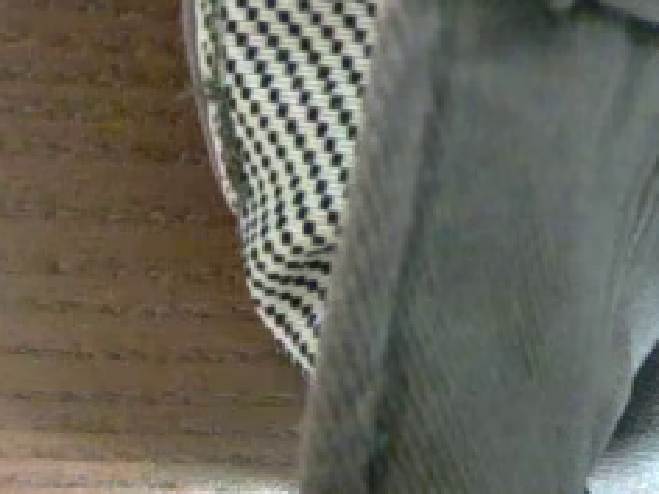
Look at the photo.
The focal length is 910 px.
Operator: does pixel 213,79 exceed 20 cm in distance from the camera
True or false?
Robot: false
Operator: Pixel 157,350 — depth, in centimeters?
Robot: 9.3 cm
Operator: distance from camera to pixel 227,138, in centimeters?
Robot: 8.0 cm
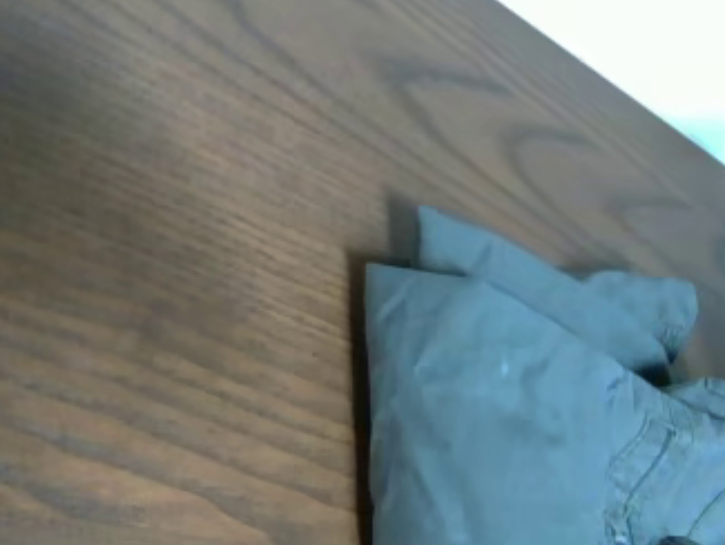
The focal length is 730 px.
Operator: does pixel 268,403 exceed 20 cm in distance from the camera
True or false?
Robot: true
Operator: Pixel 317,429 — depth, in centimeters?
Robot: 31.3 cm
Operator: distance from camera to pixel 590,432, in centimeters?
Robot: 38.5 cm
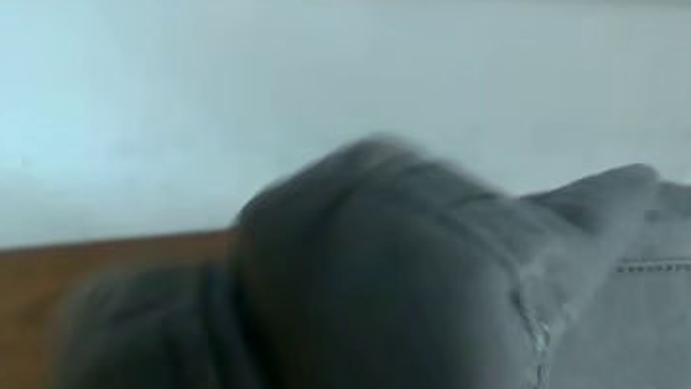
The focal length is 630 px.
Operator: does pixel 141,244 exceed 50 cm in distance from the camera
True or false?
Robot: true
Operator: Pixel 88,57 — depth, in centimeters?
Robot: 61.4 cm
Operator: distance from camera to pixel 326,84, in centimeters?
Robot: 73.1 cm
